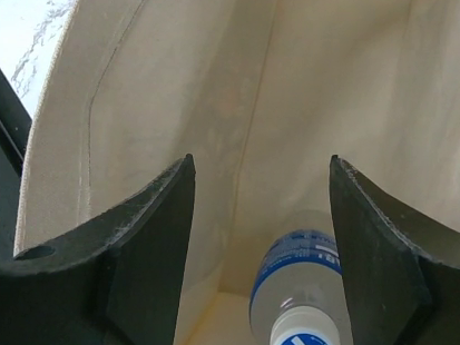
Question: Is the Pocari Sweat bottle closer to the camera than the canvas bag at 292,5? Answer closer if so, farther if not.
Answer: closer

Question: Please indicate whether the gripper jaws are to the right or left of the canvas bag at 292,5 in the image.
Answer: left

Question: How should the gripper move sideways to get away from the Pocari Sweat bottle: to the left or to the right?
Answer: left

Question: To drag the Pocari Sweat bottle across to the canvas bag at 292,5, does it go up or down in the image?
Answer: up

